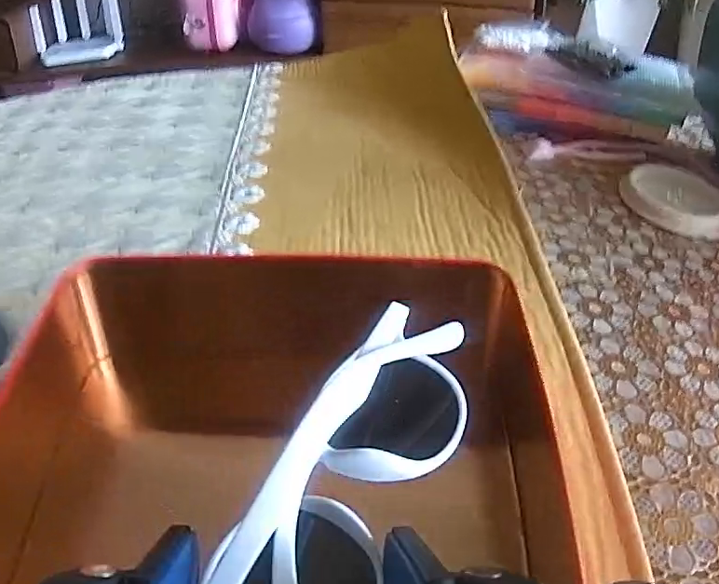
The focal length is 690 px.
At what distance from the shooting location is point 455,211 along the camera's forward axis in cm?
43.1

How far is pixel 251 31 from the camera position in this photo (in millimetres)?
1656

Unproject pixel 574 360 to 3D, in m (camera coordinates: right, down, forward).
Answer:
(0.103, 0.031, 0.321)

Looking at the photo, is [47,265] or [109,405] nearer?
[109,405]

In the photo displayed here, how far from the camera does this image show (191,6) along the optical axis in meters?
1.605

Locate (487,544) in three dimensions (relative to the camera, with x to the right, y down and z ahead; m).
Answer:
(0.047, 0.089, 0.236)

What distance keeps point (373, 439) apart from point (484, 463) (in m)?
0.111

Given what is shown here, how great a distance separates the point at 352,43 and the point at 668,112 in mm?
1236

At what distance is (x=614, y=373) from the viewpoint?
321 mm

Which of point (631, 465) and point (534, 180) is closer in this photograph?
point (631, 465)

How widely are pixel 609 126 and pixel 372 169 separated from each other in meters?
0.195

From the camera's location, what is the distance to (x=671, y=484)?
0.267 metres

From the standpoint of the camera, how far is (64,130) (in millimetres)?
544

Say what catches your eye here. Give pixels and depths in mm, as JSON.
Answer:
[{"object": "white sunglasses", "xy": [342, 463], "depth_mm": 164}]

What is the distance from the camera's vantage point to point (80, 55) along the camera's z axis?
175.0cm

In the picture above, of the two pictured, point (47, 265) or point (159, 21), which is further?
point (159, 21)

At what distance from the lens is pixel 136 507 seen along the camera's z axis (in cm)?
25.2

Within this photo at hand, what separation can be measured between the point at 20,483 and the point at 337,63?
49.7cm
